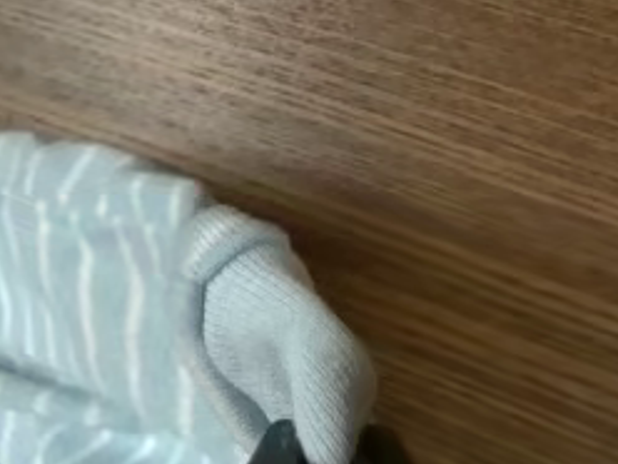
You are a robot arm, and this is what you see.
Estimate the camera's range to the point at (235, 148).
Around 17.2 cm

Depth of the point at (340, 158) from the viewer?
Around 16.5 cm

Estimate the distance that separates the point at (178, 46) and the point at (340, 158).
Around 4.5 cm

Which is the more distant of the point at (382, 450) and the point at (347, 310)?
The point at (347, 310)

need distance the point at (512, 215) to the point at (242, 178)
Around 5.7 cm

Compute the depth of the point at (242, 178) in camera coordinates.
Around 17.2 cm

Work out how far the point at (382, 450) is from the point at (347, 310).
Around 8.3 cm

